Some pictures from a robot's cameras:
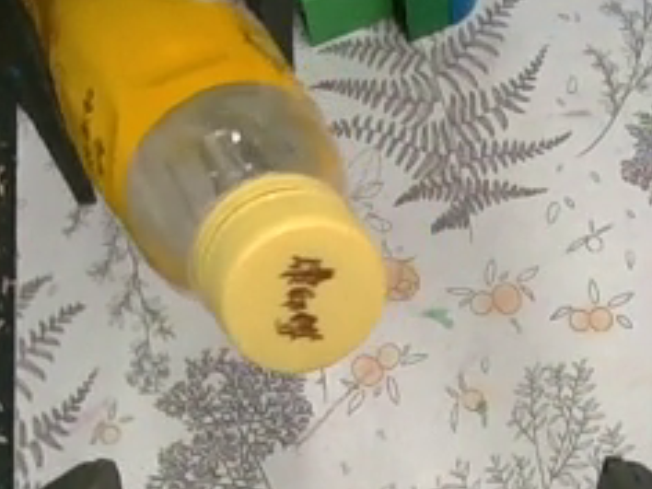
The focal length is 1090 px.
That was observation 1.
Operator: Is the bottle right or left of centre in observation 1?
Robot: left
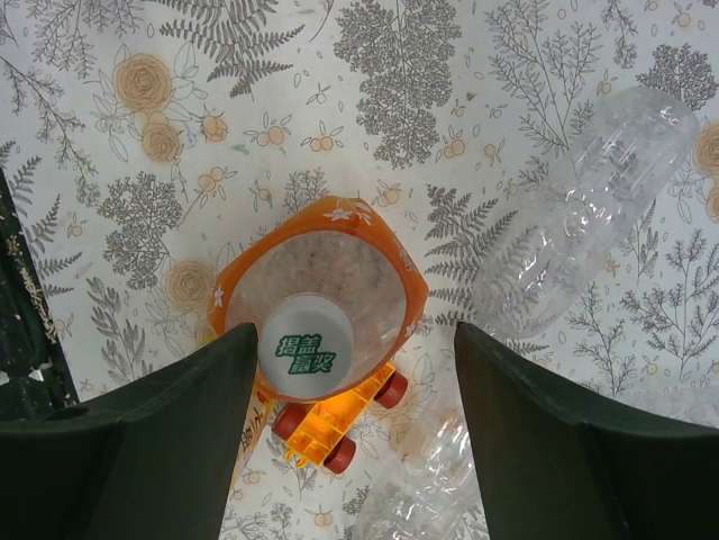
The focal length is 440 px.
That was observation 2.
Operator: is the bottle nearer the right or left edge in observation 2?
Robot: right
